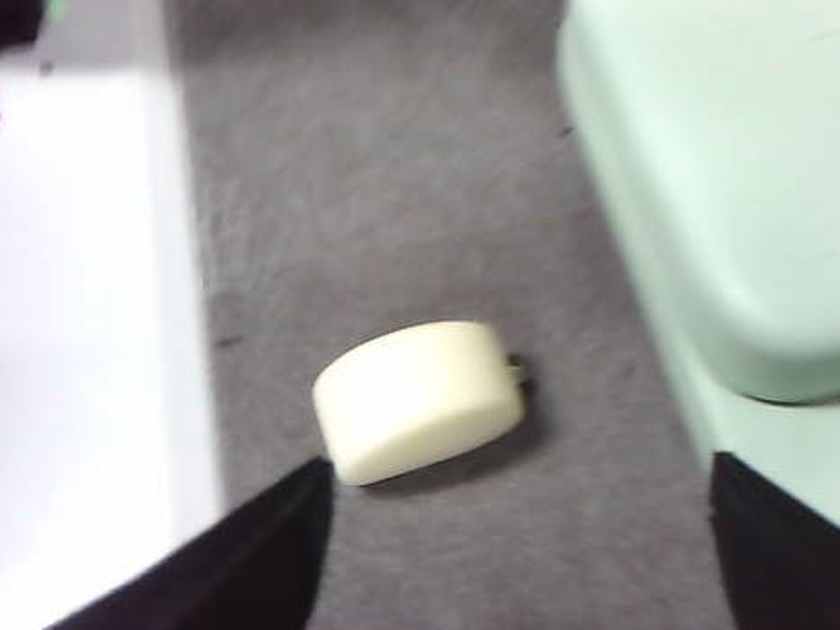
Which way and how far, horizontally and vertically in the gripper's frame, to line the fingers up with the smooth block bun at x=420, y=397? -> Left 30 millimeters and down 46 millimeters
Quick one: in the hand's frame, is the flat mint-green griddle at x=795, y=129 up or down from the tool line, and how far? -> Up 31 millimeters
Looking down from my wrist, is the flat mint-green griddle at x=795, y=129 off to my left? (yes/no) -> No
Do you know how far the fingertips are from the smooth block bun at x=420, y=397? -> 123 millimeters
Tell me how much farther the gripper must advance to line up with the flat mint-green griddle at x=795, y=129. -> 120 millimeters
